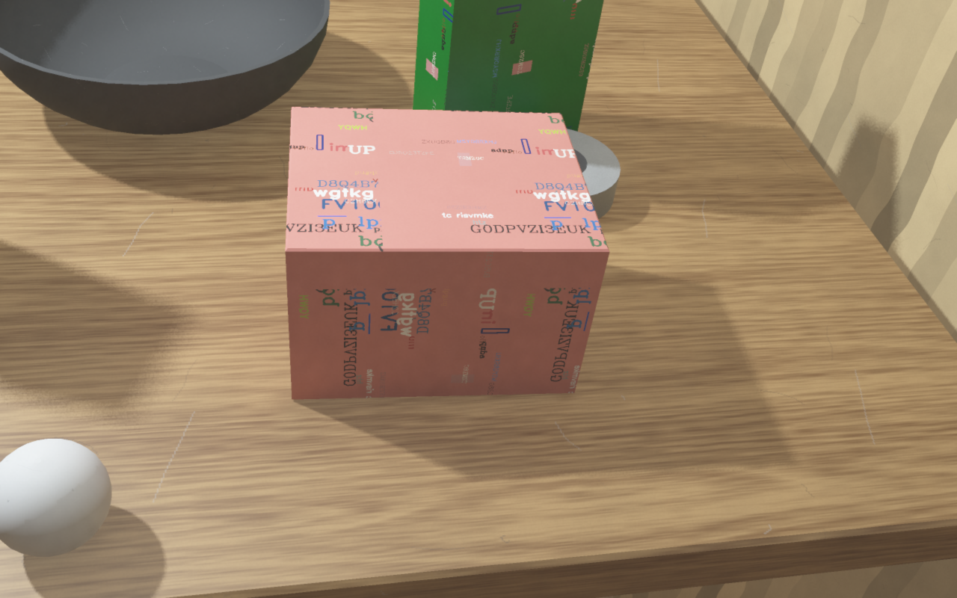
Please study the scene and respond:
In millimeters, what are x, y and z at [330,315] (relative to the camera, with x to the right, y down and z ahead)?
(-57, 6, 365)

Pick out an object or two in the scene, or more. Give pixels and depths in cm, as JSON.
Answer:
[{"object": "bowl", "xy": [158, 56], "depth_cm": 58.6}, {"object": "box", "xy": [437, 254], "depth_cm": 35.1}]

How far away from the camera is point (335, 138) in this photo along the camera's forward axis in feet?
1.30

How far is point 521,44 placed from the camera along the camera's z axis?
50.3cm

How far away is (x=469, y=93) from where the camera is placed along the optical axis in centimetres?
50.5

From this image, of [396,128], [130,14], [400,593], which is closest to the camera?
[400,593]

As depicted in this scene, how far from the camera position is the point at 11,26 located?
0.54m

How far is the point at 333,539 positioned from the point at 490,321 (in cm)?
10.3

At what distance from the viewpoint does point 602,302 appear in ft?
1.51

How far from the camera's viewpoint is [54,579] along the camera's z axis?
32.5cm

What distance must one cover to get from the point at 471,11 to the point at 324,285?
0.19 m

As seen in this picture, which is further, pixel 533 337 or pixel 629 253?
pixel 629 253

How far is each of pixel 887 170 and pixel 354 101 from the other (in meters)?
0.33

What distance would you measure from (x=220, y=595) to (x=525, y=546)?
111 millimetres

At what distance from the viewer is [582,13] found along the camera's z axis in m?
0.51

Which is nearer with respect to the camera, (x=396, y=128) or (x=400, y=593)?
(x=400, y=593)

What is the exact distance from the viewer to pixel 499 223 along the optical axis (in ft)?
1.20

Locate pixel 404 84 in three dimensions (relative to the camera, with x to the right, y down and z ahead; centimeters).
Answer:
(-4.7, -13.6, 59.9)
